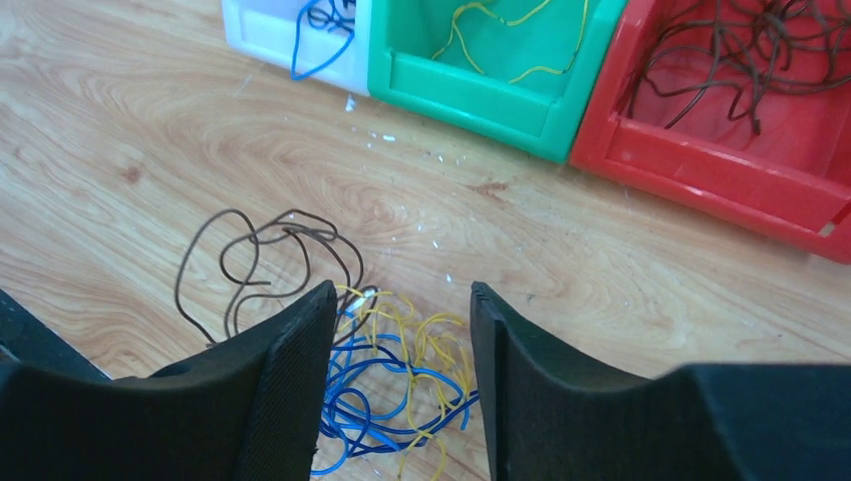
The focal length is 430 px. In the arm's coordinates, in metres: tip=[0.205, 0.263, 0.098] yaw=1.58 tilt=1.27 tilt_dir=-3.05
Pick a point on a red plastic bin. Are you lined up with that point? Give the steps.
Red plastic bin: at (767, 179)
Where the gripper would land if it went straight down: (448, 335)
Gap right in the picture ≈ 0.140 m
Gap up in the picture ≈ 0.051 m
Picture right, in the arm's axes = (cos(yaw), sin(yaw)) = (cos(1.58), sin(1.58)) = (-0.009, 1.000)
Picture up, in the arm's axes = (-sin(yaw), cos(yaw)) = (-1.000, -0.009)
Move = gap right × picture right + gap up × picture up = 0.140 × (-0.009, 1.000) + 0.051 × (-1.000, -0.009) = (-0.052, 0.140) m
Goal = tip + move = (0.205, 0.263) + (-0.052, 0.140) = (0.153, 0.403) m
Distance to move = √((-0.052)² + 0.140²) = 0.149 m
Lined up (within 0.02 m)? 0.149 ≥ 0.02, so no
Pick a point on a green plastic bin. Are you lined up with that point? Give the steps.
Green plastic bin: at (527, 112)
Where the gripper would land if it went straight down: (448, 335)
Gap right in the picture ≈ 0.049 m
Gap up in the picture ≈ 0.100 m
Picture right, in the arm's axes = (cos(yaw), sin(yaw)) = (cos(1.58), sin(1.58)) = (-0.009, 1.000)
Picture up, in the arm's axes = (-sin(yaw), cos(yaw)) = (-1.000, -0.009)
Move = gap right × picture right + gap up × picture up = 0.049 × (-0.009, 1.000) + 0.100 × (-1.000, -0.009) = (-0.100, 0.048) m
Goal = tip + move = (0.205, 0.263) + (-0.100, 0.048) = (0.105, 0.311) m
Distance to move = √((-0.100)² + 0.048²) = 0.111 m
Lined up (within 0.02 m)? 0.111 ≥ 0.02, so no
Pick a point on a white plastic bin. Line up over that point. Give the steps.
White plastic bin: at (258, 19)
Where the gripper would land if it went straight down: (448, 335)
Gap right in the picture ≈ -0.110 m
Gap up in the picture ≈ 0.196 m
Picture right, in the arm's axes = (cos(yaw), sin(yaw)) = (cos(1.58), sin(1.58)) = (-0.009, 1.000)
Picture up, in the arm's axes = (-sin(yaw), cos(yaw)) = (-1.000, -0.009)
Move = gap right × picture right + gap up × picture up = -0.110 × (-0.009, 1.000) + 0.196 × (-1.000, -0.009) = (-0.195, -0.112) m
Goal = tip + move = (0.205, 0.263) + (-0.195, -0.112) = (0.010, 0.151) m
Distance to move = √((-0.195)² + (-0.112)²) = 0.225 m
Lined up already (within 0.02 m)? 0.225 ≥ 0.02, so no
